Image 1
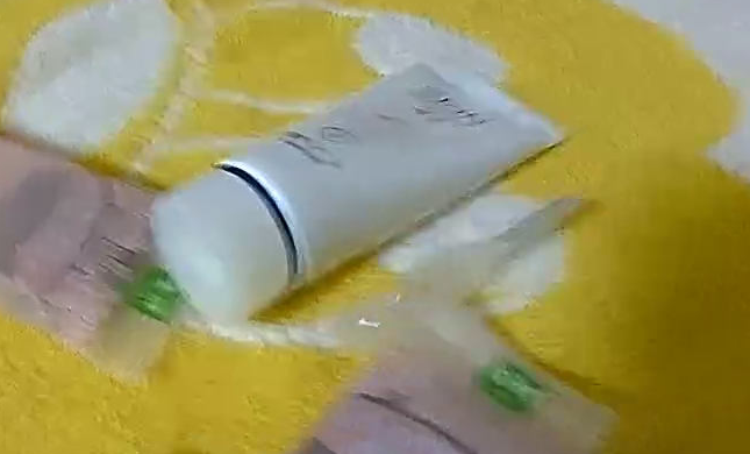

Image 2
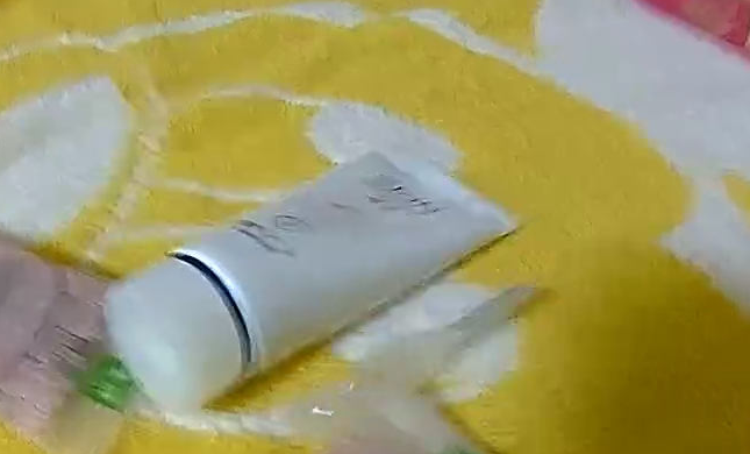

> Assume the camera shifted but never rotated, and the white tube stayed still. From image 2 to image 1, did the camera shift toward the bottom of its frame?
yes
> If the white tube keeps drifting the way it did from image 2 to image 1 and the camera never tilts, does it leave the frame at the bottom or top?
top
